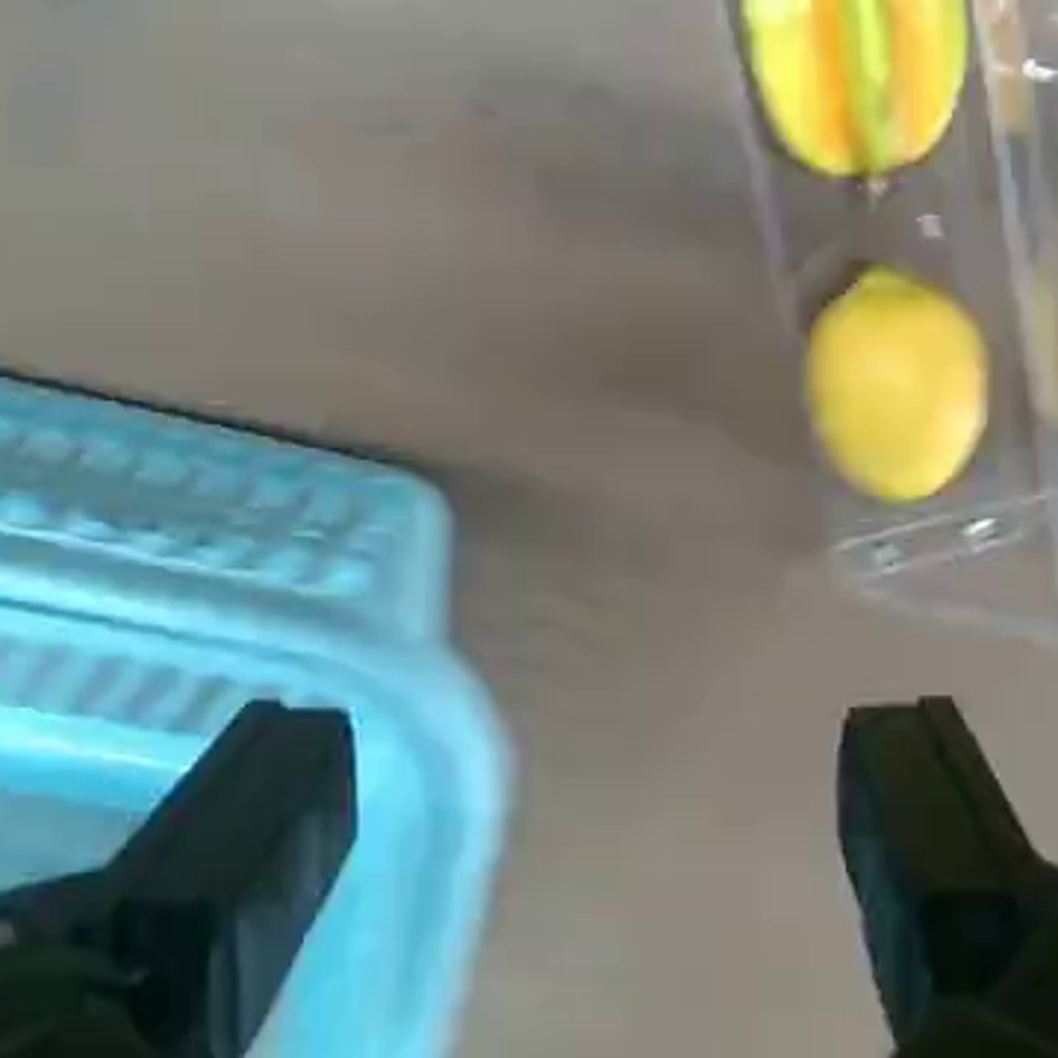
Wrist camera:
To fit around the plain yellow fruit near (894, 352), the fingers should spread 64 mm.
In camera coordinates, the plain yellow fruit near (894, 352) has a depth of 399 mm.
